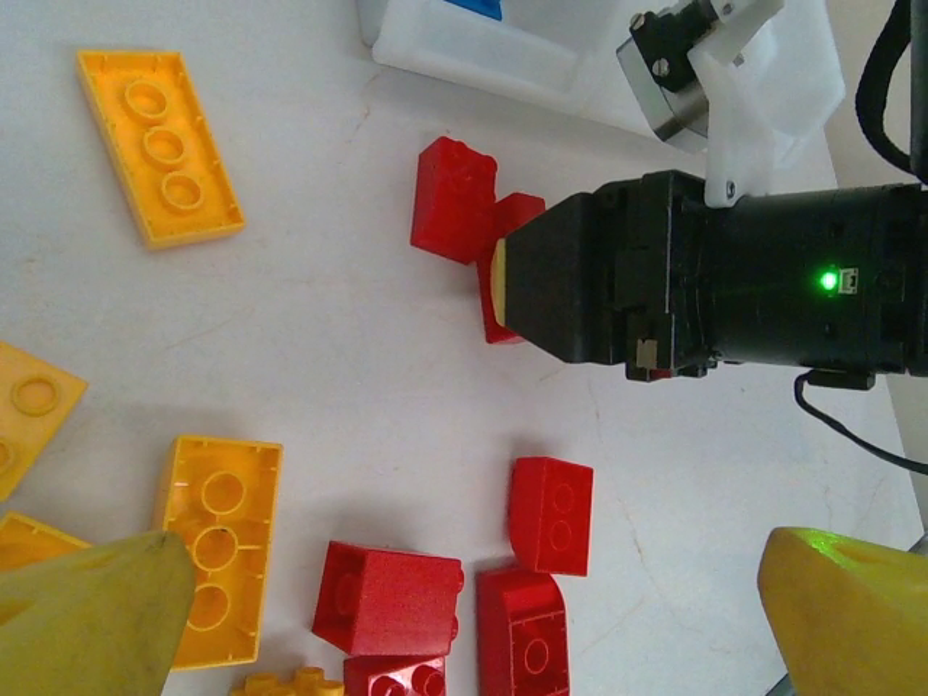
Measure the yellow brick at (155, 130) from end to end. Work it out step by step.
Physical span: about 6.6 cm
Endpoints: (125, 52), (198, 242)
Apparent span = sqrt((198 - 125)^2 + (242 - 52)^2) = 204 px
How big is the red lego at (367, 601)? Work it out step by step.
Physical span: about 4.8 cm
Endpoints: (320, 594), (454, 615)
Apparent span = sqrt((454 - 320)^2 + (615 - 594)^2) = 136 px
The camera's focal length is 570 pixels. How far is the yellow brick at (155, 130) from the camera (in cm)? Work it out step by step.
Distance = focal length * physical span / apparent span = 570 * 6.6 / 204 = 18.4 cm
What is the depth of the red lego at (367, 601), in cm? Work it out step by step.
Distance = focal length * physical span / apparent span = 570 * 4.8 / 136 = 20.1 cm
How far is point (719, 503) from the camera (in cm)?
35.9
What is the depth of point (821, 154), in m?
0.577
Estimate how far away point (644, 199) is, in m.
0.172
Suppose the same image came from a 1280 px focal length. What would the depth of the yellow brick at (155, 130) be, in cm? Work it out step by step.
Distance = focal length * physical span / apparent span = 1280 * 6.6 / 204 = 41.4 cm
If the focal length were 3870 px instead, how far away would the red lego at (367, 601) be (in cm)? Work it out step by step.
Distance = focal length * physical span / apparent span = 3870 * 4.8 / 136 = 136.6 cm
